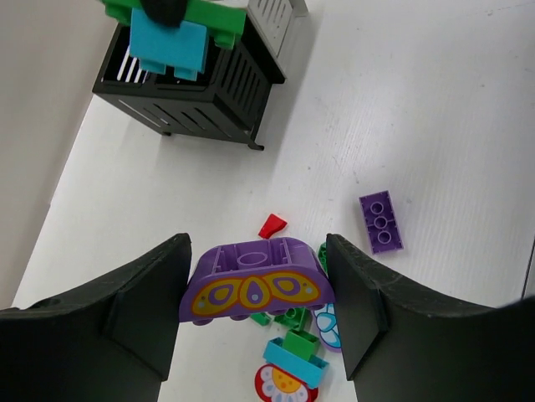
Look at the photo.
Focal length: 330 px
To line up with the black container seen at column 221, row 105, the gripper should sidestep left.
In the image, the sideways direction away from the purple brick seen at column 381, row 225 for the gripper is left.
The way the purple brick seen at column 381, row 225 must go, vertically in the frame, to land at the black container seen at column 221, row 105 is up.
